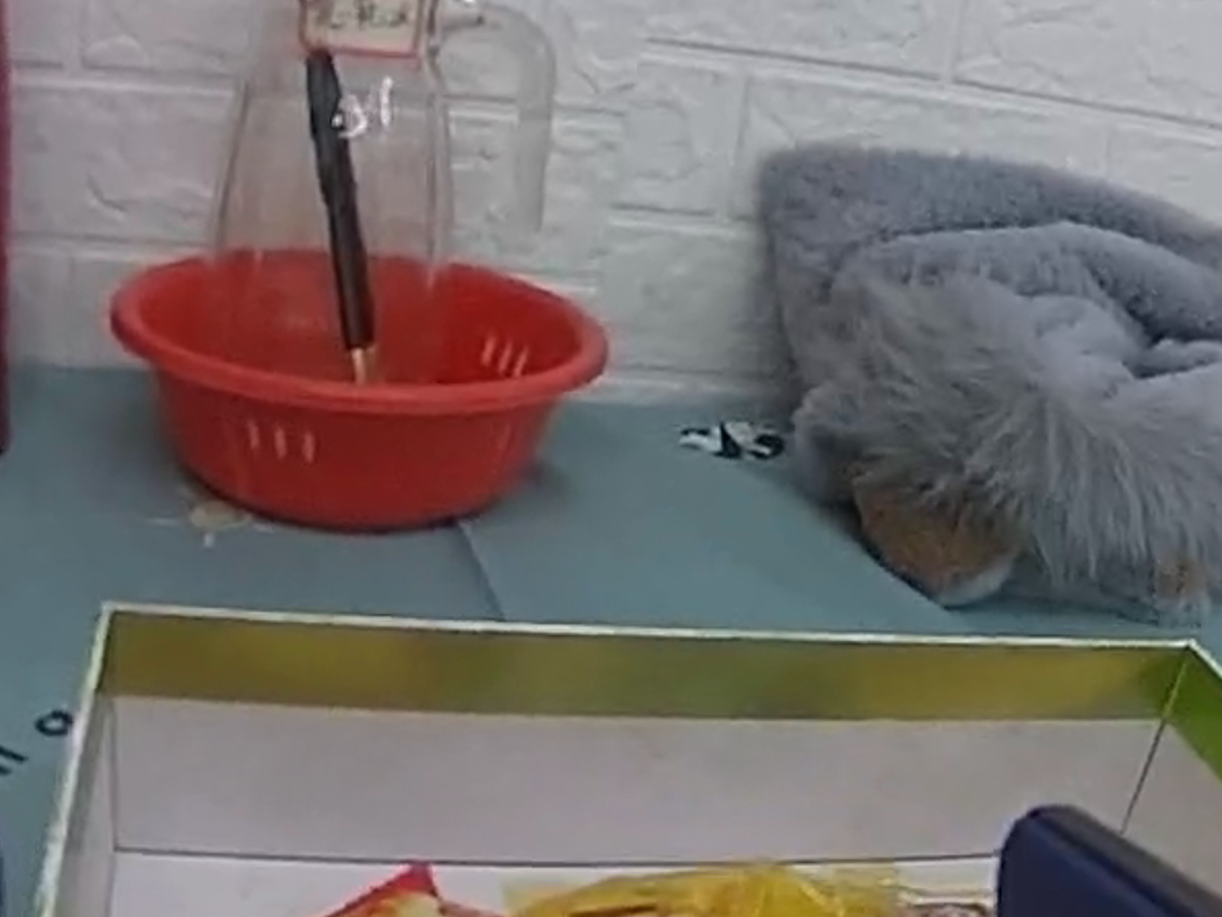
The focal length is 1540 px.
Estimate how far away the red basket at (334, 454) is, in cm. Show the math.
True size: about 13.9 cm
Edges: (159, 388), (554, 401)
Size in pixels = sqrt((554 - 159)^2 + (401 - 388)^2) = 395 px
Distance from the camera = focal length * true size / size in pixels = 1540 * 13.9 / 395 = 54.2 cm
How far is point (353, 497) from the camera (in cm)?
53.4
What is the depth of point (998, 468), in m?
0.509
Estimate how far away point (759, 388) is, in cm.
71.7
